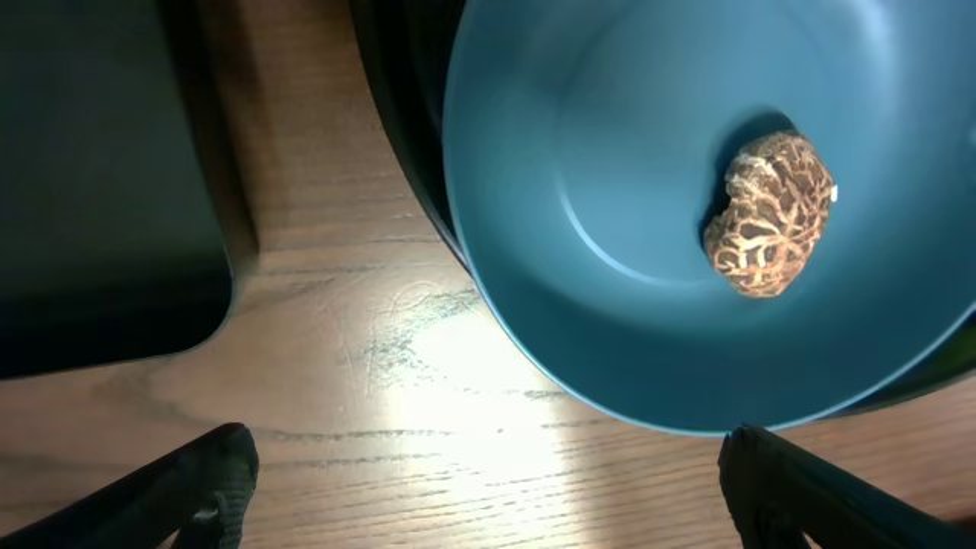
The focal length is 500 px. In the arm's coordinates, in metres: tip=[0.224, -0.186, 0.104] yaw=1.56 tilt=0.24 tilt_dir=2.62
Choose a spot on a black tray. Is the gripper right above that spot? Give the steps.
Black tray: pixel (127, 234)
Spot straight below the gripper: (456, 289)
Gap right in the image ≈ -0.124 m
Gap up in the image ≈ 0.026 m
Image right, in the arm's axes = (cos(yaw), sin(yaw)) = (cos(1.56), sin(1.56)) = (0.011, 1.000)
Image up, in the arm's axes = (-sin(yaw), cos(yaw)) = (-1.000, 0.011)
Move = gap right × image right + gap up × image up = -0.124 × (0.011, 1.000) + 0.026 × (-1.000, 0.011) = (-0.027, -0.124) m
Target = tip + move = (0.224, -0.186) + (-0.027, -0.124) = (0.197, -0.310) m
Distance to move = √((-0.027)² + (-0.124)²) = 0.127 m
Lined up (within 0.02 m)? 0.127 ≥ 0.02, so no
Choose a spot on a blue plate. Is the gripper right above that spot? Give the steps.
Blue plate: pixel (612, 93)
Spot straight below the gripper: (456, 289)
Gap right in the image ≈ 0.058 m
Gap up in the image ≈ 0.078 m
Image right, in the arm's axes = (cos(yaw), sin(yaw)) = (cos(1.56), sin(1.56)) = (0.011, 1.000)
Image up, in the arm's axes = (-sin(yaw), cos(yaw)) = (-1.000, 0.011)
Move = gap right × image right + gap up × image up = 0.058 × (0.011, 1.000) + 0.078 × (-1.000, 0.011) = (-0.077, 0.059) m
Target = tip + move = (0.224, -0.186) + (-0.077, 0.059) = (0.147, -0.127) m
Distance to move = √((-0.077)² + 0.059²) = 0.097 m
Lined up (within 0.02 m)? 0.097 ≥ 0.02, so no
